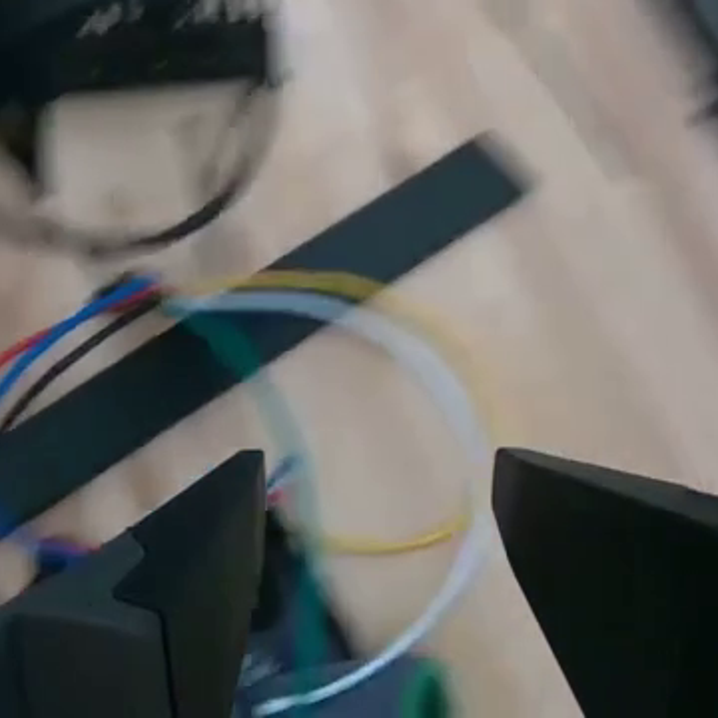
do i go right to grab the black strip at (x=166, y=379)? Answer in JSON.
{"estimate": false}
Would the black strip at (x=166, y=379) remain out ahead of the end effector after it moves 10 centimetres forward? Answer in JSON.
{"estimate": true}
